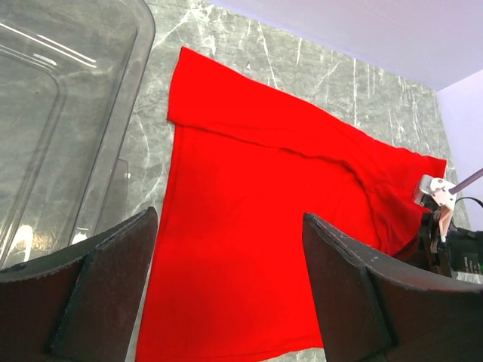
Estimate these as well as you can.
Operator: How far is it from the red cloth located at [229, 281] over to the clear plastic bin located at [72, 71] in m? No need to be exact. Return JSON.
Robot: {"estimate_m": 0.29}
